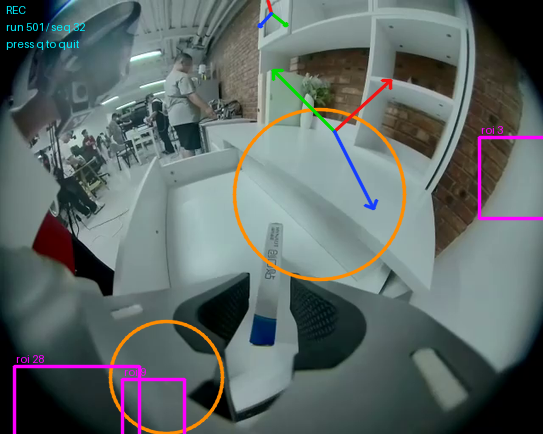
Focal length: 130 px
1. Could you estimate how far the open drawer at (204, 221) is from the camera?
25.6 centimetres
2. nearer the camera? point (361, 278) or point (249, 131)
Point (361, 278)
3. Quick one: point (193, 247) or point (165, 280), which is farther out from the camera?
Point (193, 247)
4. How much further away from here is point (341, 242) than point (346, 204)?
3.6 centimetres
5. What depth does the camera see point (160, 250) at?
17.5 centimetres
